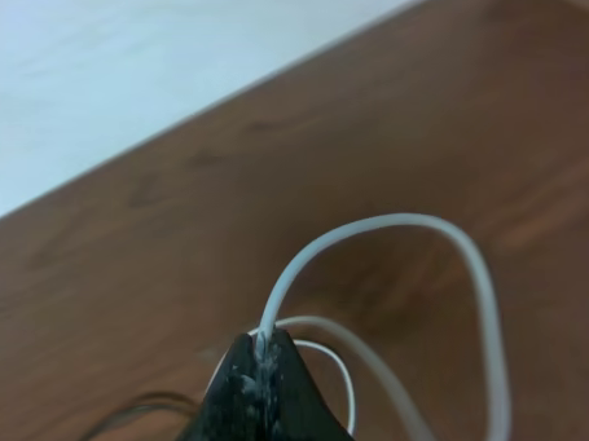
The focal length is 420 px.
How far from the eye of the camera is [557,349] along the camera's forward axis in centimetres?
32.2

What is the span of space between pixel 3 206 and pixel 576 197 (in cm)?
62.5

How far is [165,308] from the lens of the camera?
0.40 metres

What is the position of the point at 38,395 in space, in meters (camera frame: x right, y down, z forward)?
(-0.240, 0.164, 0.368)

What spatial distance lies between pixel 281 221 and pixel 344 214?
0.06 meters

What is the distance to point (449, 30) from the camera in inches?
21.12

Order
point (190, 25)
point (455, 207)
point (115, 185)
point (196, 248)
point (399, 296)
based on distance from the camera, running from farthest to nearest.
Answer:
point (115, 185) > point (190, 25) > point (196, 248) > point (455, 207) > point (399, 296)

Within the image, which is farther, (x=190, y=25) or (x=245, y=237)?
(x=190, y=25)

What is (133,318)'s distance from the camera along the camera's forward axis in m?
0.40

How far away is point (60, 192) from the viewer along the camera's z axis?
20.20 inches

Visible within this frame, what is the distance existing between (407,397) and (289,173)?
0.807 ft

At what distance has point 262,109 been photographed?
20.63 inches

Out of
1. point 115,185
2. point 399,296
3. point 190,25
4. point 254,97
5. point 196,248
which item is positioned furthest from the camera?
point 254,97

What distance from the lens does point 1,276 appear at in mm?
455

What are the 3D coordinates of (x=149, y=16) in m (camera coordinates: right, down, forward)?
(-0.153, -0.216, 0.428)

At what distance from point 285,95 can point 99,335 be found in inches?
13.87

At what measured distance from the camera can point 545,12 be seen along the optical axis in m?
0.52

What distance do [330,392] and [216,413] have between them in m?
0.29

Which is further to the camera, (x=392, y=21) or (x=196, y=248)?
(x=392, y=21)

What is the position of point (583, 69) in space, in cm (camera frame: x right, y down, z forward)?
(29.7, -15.7, 46.4)

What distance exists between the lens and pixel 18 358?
0.39 meters

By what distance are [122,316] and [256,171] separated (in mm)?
209
